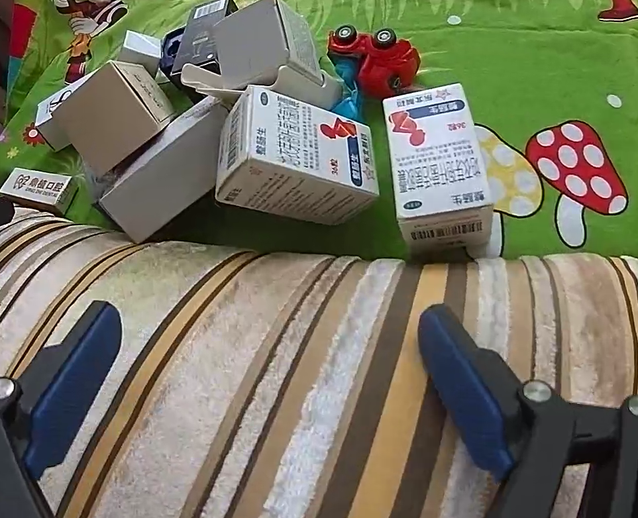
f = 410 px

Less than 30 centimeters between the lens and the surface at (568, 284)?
Yes.
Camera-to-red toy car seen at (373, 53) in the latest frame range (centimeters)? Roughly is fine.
About 21 centimeters.
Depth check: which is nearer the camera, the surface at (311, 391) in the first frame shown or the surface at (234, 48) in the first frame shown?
The surface at (311, 391) in the first frame shown.
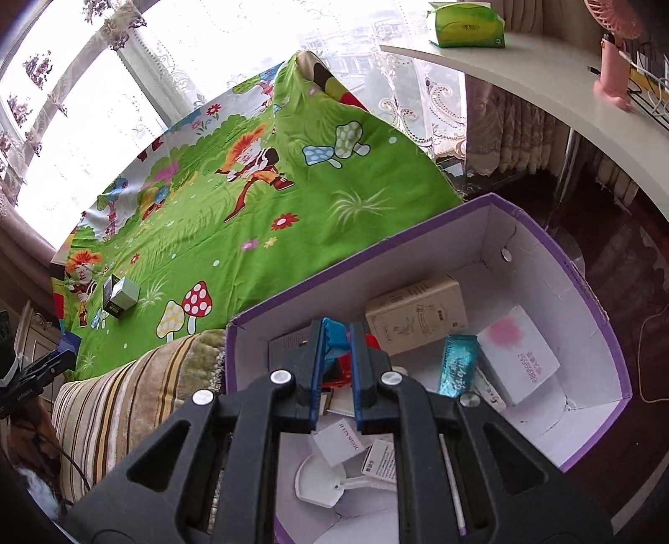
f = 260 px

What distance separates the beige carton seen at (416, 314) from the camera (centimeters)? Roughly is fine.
About 24 centimeters.
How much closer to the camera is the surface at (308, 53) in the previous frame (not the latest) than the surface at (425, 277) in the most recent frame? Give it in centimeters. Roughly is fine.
9 centimeters.
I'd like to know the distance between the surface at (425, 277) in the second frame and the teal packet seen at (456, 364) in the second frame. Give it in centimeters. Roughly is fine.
About 11 centimeters.
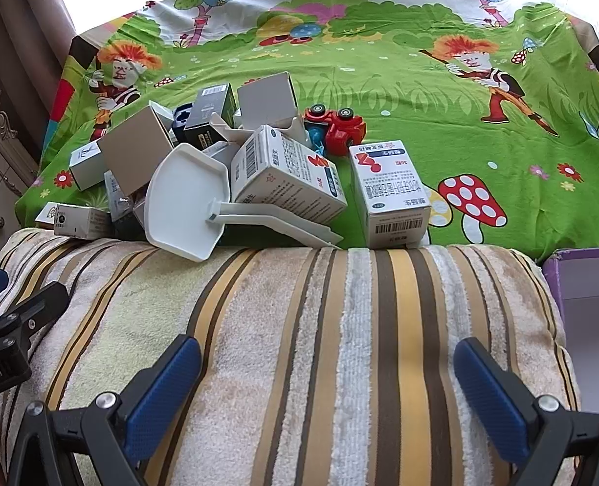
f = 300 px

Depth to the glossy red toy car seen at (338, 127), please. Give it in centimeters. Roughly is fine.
About 24 centimeters.
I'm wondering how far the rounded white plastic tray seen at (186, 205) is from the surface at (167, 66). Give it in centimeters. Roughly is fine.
About 47 centimeters.
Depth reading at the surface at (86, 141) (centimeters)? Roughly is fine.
About 33 centimeters.
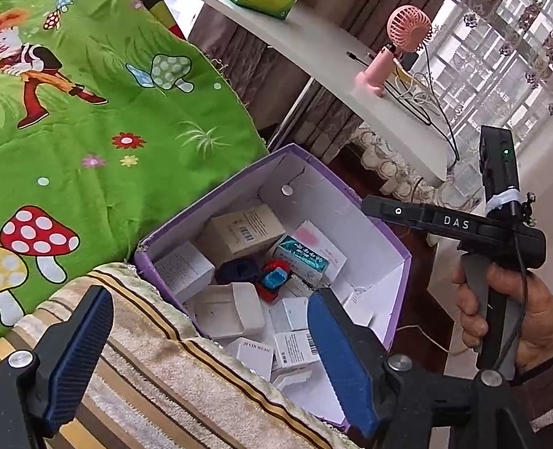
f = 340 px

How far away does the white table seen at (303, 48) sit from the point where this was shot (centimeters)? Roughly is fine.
About 55 centimeters.
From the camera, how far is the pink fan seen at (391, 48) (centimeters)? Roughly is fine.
About 57 centimeters.
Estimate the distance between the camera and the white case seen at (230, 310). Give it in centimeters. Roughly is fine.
About 38 centimeters.
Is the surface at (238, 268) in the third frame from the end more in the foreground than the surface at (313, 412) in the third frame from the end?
No.
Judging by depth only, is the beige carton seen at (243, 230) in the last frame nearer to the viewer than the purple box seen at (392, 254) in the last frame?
Yes.
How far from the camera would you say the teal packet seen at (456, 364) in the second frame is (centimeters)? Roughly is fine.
About 20 centimeters.
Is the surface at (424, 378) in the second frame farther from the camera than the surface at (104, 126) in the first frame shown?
Yes.
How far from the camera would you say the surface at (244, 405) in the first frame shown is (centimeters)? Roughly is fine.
About 12 centimeters.
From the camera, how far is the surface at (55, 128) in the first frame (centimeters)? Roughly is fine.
About 29 centimeters.
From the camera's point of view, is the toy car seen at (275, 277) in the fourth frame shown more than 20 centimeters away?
Yes.
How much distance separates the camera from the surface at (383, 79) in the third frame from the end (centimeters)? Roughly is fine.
About 60 centimeters.
